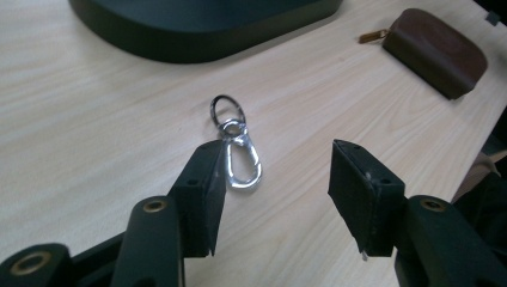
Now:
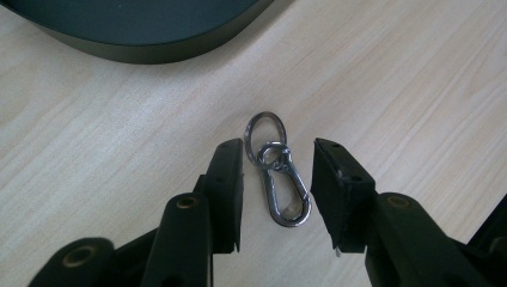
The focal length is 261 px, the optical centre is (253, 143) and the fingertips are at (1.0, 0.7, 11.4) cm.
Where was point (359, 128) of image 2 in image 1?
[305, 133]
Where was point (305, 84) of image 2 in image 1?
[263, 96]
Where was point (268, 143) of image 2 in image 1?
[230, 122]
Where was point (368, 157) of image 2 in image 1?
[314, 156]
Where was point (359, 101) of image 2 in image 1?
[304, 116]
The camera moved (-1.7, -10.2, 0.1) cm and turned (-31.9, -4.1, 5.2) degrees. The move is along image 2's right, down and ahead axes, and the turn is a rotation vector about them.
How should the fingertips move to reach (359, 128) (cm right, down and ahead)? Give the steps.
Match in image 1: (305, 133)
Lens distortion: small
Corrected for the turn = (305, 133) rotated by (31.9, 4.1, -5.2) degrees = (330, -43)
Parallax in y = -43 − 128 = -171 px
Pixels from centre = -43 − 143 = -186 px
Depth = (focal length × move down − pixels from centre × move ahead) ÷ parallax = (261 × (-10.2) − (-186) × 0.1) ÷ (-171) = (-2662.2 − (-18.6)) ÷ (-171) = -2643.6 ÷ (-171) = 15.5 cm
Right of the camera = (x − centre x) × depth ÷ focal length = (359 − 253) × 15.5 ÷ 261 = 6.3 cm
Down from the camera = (y − centre y) × depth ÷ focal length = (128 − 143) × 15.5 ÷ 261 = -0.9 cm
Offset = (right, down, depth) − fingertips = (6.3, -0.9, 15.5) − (1.0, 0.7, 11.4) = (5.3, -1.6, 4.1) cm
Between the fingers? no
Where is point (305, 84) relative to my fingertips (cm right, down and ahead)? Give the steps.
Match in image 1: (263, 96)
Lens distortion: small
Corrected for the turn = (263, 96) rotated by (31.9, 4.1, -5.2) degrees = (275, -96)
Parallax in y = -96 − 84 = -180 px
Pixels from centre = -96 − 143 = -239 px
Depth = (focal length × move down − pixels from centre × move ahead) ÷ parallax = (261 × (-10.2) − (-239) × 0.1) ÷ (-180) = (-2662.2 − (-23.9)) ÷ (-180) = -2638.3 ÷ (-180) = 14.7 cm
Right of the camera = (x − centre x) × depth ÷ focal length = (305 − 253) × 14.7 ÷ 261 = 2.9 cm
Down from the camera = (y − centre y) × depth ÷ focal length = (84 − 143) × 14.7 ÷ 261 = -3.3 cm
Offset = (right, down, depth) − fingertips = (2.9, -3.3, 14.7) − (1.0, 0.7, 11.4) = (1.9, -4.0, 3.3) cm
Between the fingers? no
